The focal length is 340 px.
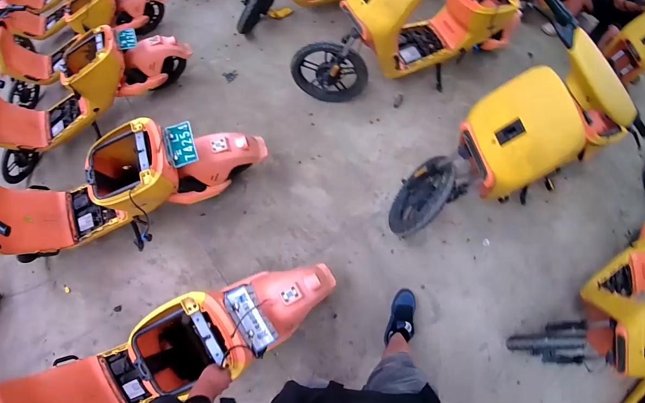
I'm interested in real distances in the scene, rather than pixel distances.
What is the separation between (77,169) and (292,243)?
54.22 inches

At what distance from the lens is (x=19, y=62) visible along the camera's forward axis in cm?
139.8

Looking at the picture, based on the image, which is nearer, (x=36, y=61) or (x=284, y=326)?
(x=284, y=326)

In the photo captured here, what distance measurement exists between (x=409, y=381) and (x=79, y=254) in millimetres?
1606

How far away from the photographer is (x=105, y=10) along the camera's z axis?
1.42 m

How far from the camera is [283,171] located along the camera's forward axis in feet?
4.97

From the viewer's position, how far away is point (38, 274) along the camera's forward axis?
1.32 meters

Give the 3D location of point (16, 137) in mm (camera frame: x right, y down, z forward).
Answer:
(-1693, -378, 1250)

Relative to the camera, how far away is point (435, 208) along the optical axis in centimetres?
112.8

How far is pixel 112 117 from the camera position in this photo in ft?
5.30

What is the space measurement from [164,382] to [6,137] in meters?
1.66

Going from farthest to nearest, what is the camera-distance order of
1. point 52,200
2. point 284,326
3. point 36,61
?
point 36,61 → point 52,200 → point 284,326

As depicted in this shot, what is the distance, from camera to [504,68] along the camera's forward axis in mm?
1604

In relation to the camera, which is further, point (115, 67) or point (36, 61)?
point (36, 61)

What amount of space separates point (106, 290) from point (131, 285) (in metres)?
0.15

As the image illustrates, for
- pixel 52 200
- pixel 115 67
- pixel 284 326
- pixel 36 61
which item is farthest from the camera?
pixel 36 61

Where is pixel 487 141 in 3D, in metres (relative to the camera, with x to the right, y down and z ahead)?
(0.489, -0.176, 0.889)

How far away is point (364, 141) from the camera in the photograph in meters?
1.56

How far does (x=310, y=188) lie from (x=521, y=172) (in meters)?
0.90

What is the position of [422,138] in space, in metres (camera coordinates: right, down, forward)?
(0.495, -0.311, 1.584)

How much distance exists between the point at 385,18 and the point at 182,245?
1.26 m

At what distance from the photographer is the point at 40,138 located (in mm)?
1332

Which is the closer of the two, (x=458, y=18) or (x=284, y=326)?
(x=284, y=326)
